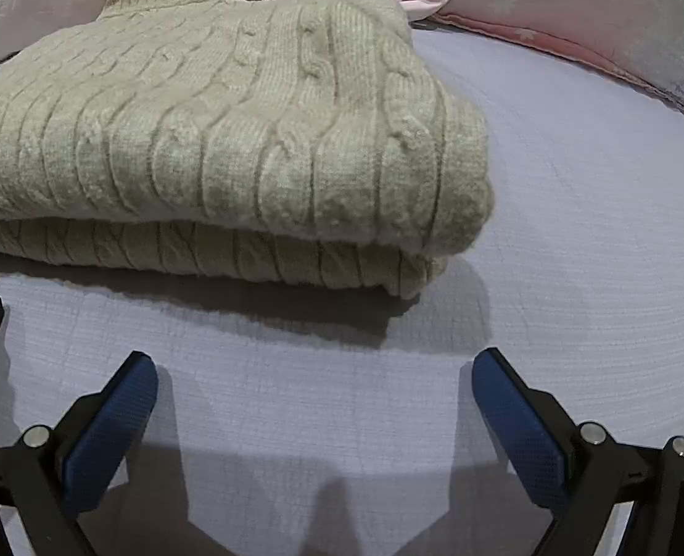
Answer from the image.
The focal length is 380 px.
Range to the spot at pixel (240,104), in cm? Answer: 8.9
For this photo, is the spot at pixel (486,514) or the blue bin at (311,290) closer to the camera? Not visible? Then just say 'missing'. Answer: missing
At which pixel can you see a lavender sheet, and how far away, in cm? Not visible? Then just say 'missing'. Answer: (596,249), 13.4 centimeters
